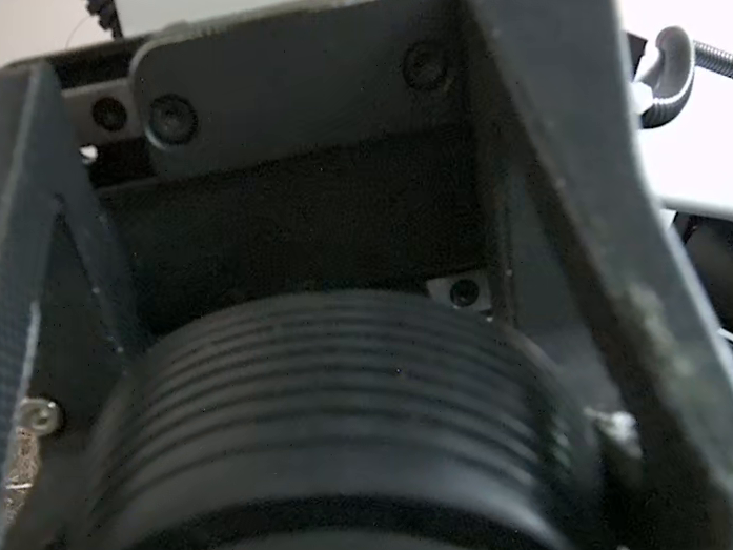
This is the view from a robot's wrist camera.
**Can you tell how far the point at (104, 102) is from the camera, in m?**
0.114 m.

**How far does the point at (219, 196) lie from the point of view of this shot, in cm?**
11.7 cm.

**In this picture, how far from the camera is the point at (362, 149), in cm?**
11.5 cm.

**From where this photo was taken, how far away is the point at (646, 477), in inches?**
2.7 in.

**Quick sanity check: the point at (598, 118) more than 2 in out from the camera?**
Yes.

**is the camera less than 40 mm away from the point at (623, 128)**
No.

